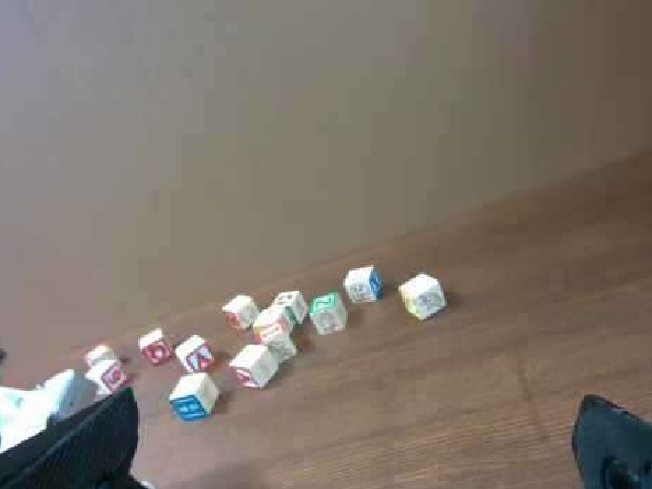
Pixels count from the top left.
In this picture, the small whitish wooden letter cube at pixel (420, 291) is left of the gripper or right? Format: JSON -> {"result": "right"}
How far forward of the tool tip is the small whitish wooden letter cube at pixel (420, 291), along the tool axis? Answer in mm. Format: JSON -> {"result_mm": 316}
